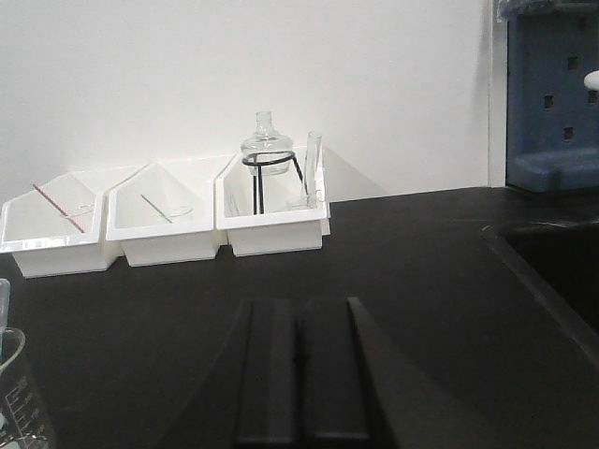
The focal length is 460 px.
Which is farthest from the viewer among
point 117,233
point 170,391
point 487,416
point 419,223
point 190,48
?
point 190,48

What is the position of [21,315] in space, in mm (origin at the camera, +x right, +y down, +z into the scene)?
(-346, 131, 579)

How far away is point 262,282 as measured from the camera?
0.580 meters

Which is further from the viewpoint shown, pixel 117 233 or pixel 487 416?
pixel 117 233

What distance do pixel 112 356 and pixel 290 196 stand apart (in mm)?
351

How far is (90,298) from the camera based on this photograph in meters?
0.601

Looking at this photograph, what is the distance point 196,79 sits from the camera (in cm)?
79.0

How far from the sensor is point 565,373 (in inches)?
14.30

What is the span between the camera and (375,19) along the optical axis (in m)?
0.749

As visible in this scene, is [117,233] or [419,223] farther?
[419,223]

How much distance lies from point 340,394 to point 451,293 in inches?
17.79

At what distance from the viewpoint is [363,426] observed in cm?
7.4

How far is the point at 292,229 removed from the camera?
25.24 inches

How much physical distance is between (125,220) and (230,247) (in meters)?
0.157

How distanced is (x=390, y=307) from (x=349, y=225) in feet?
0.834

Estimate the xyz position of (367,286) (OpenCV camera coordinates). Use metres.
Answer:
(0.079, 0.088, 0.536)

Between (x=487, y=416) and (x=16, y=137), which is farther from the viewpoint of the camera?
(x=16, y=137)

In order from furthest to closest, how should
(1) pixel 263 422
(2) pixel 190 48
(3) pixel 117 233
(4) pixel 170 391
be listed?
(2) pixel 190 48 > (3) pixel 117 233 > (4) pixel 170 391 > (1) pixel 263 422

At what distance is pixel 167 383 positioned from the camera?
41.3cm

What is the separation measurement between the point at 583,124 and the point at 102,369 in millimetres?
774

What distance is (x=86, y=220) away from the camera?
0.755 meters

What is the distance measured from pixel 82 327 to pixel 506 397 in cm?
44.0

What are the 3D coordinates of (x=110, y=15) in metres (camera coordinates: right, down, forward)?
(-0.308, -0.320, 0.759)
